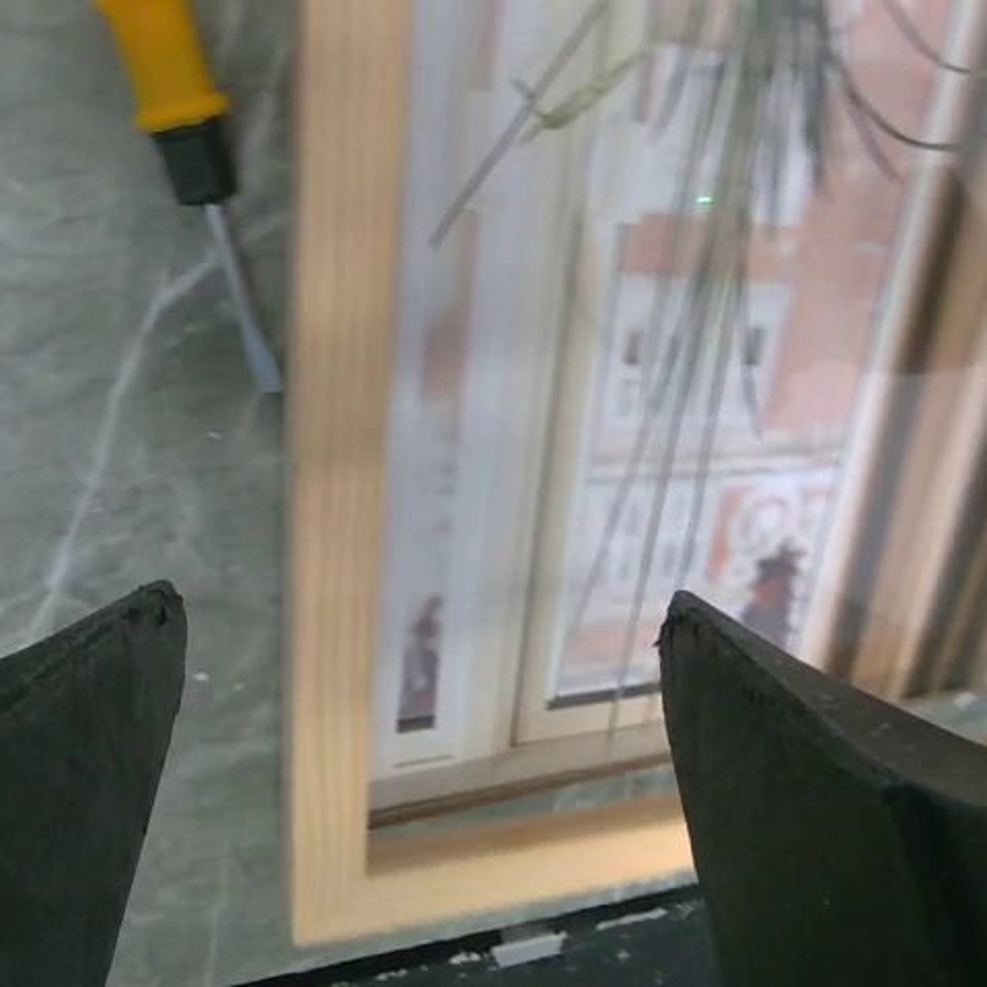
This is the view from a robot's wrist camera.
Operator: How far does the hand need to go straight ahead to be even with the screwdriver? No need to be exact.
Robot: 9 centimetres from the fingertips.
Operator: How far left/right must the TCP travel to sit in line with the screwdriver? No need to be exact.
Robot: My estimate is 5 centimetres left.
